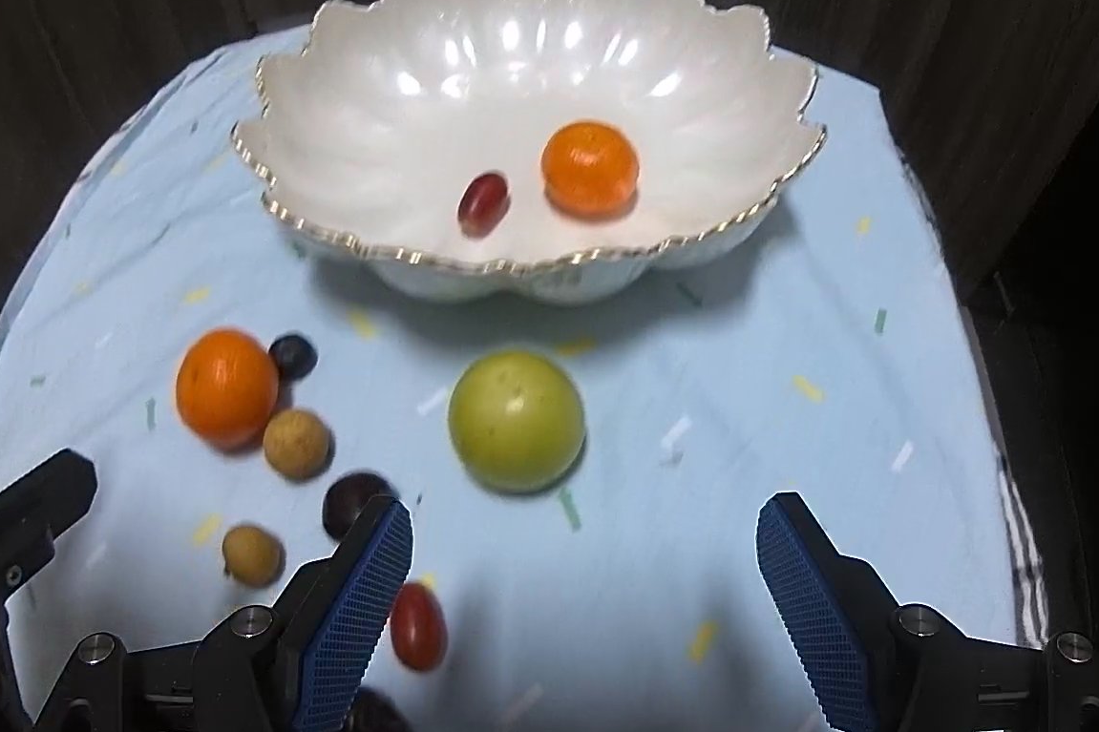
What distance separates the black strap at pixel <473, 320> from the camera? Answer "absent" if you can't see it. absent
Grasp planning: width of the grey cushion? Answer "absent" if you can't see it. absent
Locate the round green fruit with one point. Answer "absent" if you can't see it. <517, 420>
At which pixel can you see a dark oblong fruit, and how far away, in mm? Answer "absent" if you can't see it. <373, 730>, 143 mm
